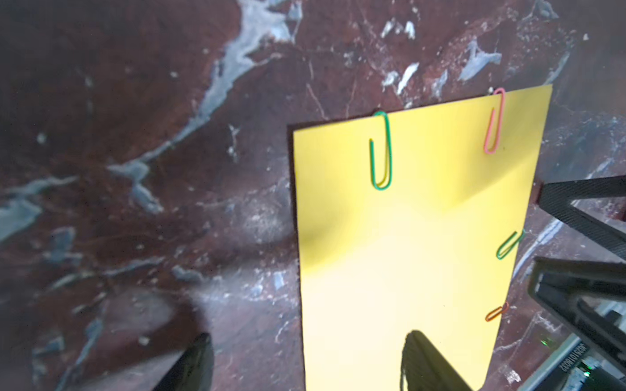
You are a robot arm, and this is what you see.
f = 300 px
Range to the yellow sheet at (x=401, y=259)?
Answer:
Estimated at 141 millimetres.
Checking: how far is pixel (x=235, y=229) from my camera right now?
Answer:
It's roughly 95 millimetres from the lens.
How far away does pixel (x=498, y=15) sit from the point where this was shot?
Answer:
Close to 117 millimetres.
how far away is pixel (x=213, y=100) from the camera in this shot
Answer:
Roughly 78 millimetres from the viewpoint.
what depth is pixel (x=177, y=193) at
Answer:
Estimated at 82 millimetres.
